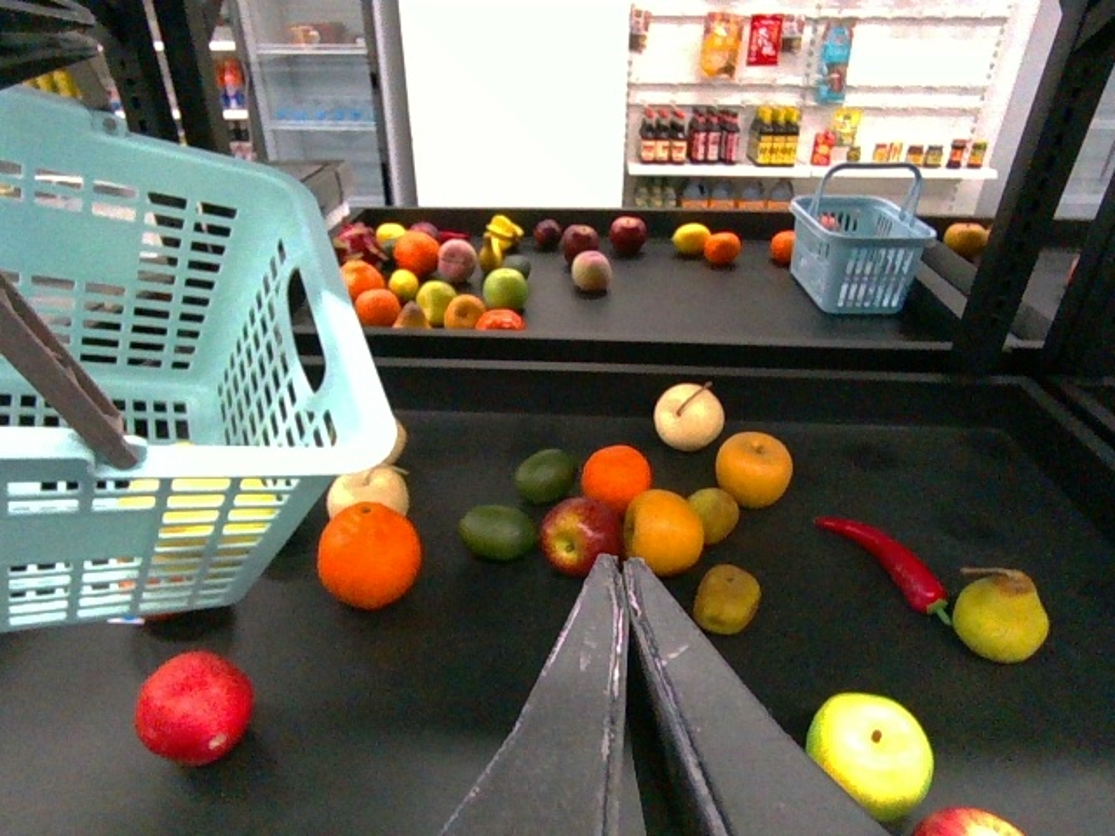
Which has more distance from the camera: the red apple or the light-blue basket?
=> The red apple, I'd say.
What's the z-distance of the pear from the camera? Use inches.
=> 23.8 inches from the camera.
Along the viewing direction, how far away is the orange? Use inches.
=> Somewhere near 24.9 inches.
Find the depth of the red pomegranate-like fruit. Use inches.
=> Somewhere near 19.9 inches.
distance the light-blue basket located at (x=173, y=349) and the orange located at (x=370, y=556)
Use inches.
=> About 9.5 inches apart.
